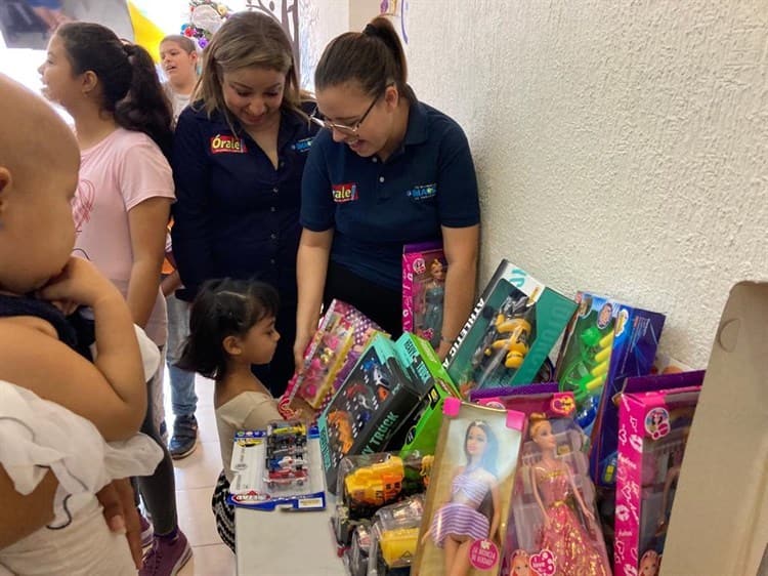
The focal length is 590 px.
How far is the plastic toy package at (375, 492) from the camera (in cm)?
89.2
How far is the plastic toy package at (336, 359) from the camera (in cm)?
135.5
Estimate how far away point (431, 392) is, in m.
0.96
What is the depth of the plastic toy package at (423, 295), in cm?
138.1
